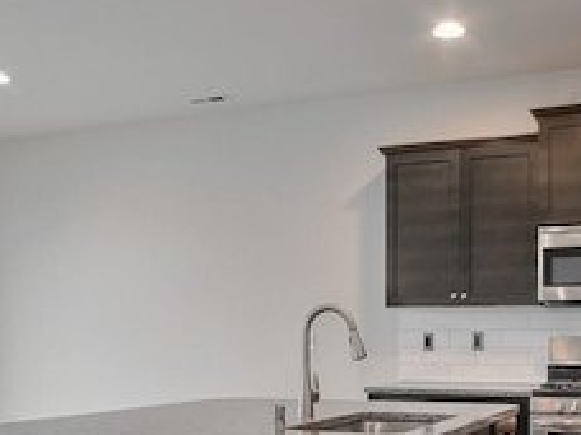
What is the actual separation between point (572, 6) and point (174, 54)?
7.04 ft

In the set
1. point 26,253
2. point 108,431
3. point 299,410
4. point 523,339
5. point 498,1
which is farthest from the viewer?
point 26,253

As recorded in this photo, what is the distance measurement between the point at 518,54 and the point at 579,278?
4.30 ft

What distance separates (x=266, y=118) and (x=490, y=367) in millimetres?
2320

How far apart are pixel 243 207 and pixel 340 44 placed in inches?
63.1

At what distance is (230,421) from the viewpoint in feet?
8.49

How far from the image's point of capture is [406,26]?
434 cm

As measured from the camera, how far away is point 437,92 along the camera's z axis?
210 inches

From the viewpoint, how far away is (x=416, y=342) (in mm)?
5141

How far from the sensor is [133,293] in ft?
20.2

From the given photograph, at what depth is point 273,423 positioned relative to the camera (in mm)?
2505

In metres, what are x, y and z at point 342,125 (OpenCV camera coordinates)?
(0.36, -0.58, 5.58)

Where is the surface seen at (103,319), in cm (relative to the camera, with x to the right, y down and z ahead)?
(-143, 80, 627)

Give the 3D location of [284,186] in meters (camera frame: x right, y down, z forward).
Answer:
(-0.03, -0.19, 5.70)

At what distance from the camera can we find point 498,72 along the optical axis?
5060mm

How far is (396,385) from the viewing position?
4898 millimetres

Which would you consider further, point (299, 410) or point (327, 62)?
point (327, 62)

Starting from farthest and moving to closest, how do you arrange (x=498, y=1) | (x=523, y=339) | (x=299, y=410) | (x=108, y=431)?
(x=523, y=339) → (x=498, y=1) → (x=299, y=410) → (x=108, y=431)

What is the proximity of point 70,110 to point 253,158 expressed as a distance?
1.35 meters

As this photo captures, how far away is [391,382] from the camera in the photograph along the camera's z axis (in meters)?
5.15

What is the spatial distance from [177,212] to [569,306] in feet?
9.45

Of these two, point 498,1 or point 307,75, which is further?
point 307,75
